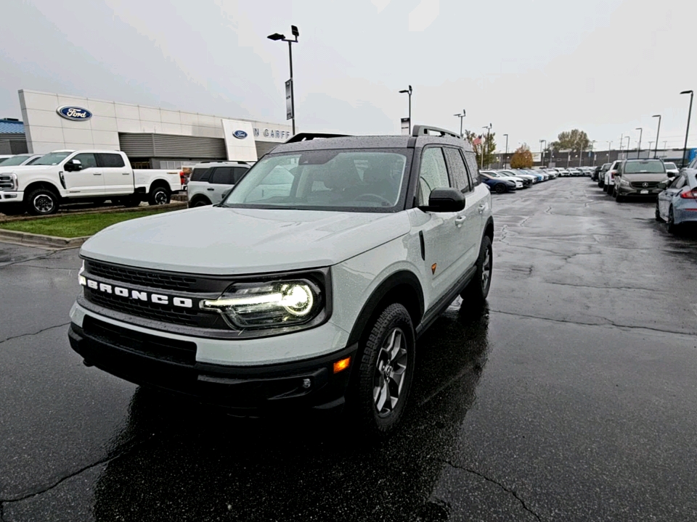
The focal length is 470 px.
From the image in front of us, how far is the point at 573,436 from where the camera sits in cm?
295

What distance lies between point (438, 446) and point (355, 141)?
252 cm

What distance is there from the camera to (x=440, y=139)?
443 cm

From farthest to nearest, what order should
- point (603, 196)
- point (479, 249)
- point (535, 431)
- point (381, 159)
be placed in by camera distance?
point (603, 196) > point (479, 249) > point (381, 159) > point (535, 431)

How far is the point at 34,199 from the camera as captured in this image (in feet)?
46.4

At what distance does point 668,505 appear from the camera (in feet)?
7.75

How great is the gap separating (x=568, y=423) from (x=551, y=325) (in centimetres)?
206

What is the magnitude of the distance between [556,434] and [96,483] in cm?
271

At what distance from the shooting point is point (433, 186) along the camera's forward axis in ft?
12.6

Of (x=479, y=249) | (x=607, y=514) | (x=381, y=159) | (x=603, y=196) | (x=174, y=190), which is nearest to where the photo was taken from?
(x=607, y=514)

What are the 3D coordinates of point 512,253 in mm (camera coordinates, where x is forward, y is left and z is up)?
(9279, -3220, 152)

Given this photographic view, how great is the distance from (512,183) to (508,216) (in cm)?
1987

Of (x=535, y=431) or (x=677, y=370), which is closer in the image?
(x=535, y=431)

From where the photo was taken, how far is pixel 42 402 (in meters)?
3.29

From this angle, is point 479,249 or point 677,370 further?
point 479,249

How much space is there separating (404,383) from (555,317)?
298 centimetres

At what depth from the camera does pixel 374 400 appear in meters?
2.65

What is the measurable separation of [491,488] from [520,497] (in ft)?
0.47

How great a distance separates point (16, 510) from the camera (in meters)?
2.25

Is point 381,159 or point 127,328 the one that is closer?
point 127,328

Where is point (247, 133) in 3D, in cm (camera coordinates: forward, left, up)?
(4409, 971, 1218)

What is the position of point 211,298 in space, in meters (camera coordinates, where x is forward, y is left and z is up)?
(2.20, 0.66, -0.18)

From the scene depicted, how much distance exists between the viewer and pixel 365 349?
2.56 m
